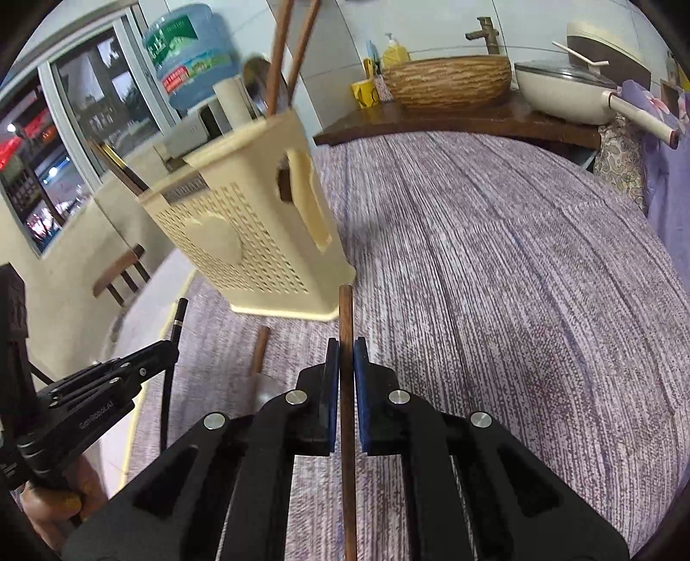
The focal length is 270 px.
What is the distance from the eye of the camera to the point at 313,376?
94mm

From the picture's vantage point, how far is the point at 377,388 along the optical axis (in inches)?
3.40

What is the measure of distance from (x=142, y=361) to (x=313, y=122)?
84.0 cm

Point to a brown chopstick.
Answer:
(345, 319)

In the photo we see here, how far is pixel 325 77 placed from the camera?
704mm

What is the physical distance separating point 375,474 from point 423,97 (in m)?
0.710

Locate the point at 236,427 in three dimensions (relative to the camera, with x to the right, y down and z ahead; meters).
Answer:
(-0.032, 0.043, 0.063)

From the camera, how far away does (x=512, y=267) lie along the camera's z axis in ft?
0.626

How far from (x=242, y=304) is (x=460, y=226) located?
230 mm

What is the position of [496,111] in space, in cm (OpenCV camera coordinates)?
(36.0, -39.9, 46.8)

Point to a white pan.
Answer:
(569, 90)

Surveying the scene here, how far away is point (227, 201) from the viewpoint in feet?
0.461

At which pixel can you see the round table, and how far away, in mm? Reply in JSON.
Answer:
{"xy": [495, 258], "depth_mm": 203}

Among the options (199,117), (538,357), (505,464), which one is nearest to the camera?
(505,464)

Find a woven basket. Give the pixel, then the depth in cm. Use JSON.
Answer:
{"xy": [448, 80], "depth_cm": 44.7}

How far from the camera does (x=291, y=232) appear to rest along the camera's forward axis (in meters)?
0.159

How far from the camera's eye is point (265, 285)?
20.7cm

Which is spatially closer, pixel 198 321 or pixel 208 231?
pixel 208 231

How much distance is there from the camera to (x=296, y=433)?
0.215 ft

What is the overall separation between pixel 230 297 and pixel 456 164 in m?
0.341

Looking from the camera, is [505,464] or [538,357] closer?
[505,464]
